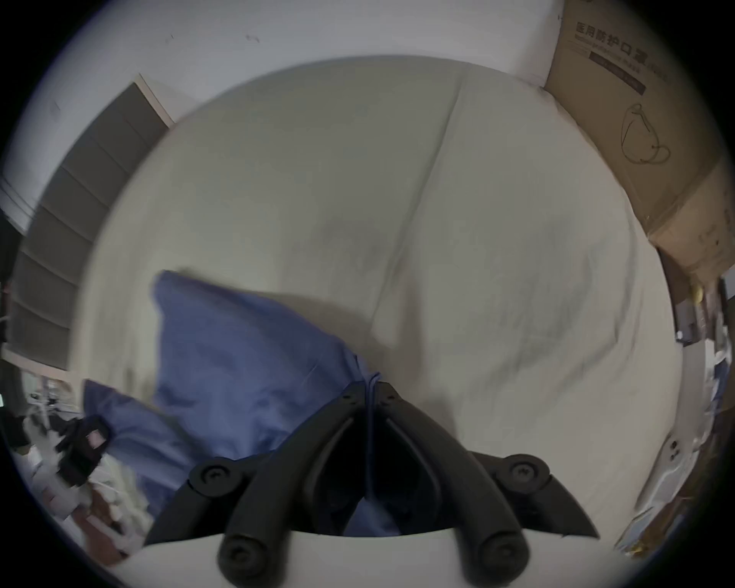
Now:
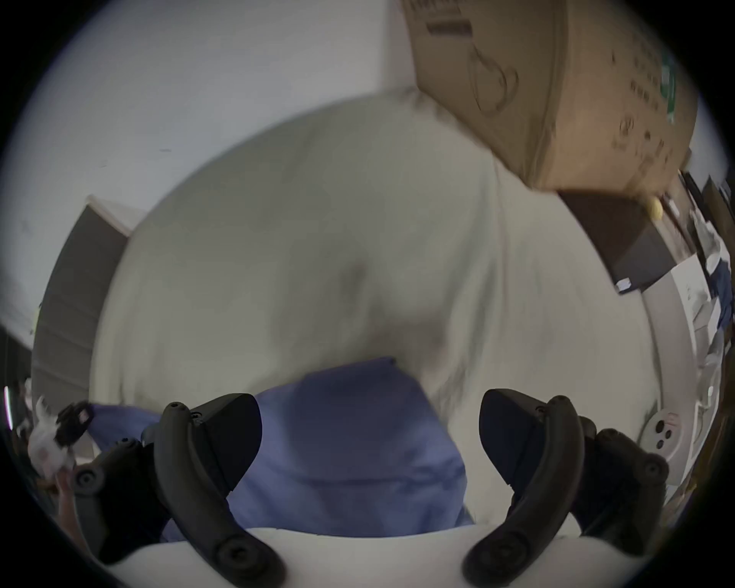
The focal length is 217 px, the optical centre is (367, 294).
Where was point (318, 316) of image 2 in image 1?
[560, 267]
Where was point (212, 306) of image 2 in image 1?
[389, 198]
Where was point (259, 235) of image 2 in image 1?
[458, 149]
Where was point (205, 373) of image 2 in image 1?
[373, 294]
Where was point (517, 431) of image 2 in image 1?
on the gripper
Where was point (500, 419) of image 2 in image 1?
on the gripper
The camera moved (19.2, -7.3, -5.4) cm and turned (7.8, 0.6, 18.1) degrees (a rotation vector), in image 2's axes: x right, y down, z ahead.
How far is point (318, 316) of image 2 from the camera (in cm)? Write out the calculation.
Match in image 1: (560, 267)
Lens distortion: too large to triangulate
Depth by eye ≈ 19.4 cm
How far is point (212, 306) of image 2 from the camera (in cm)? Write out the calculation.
Match in image 1: (389, 198)
Lens distortion: too large to triangulate
Depth by eye ≈ 23.2 cm
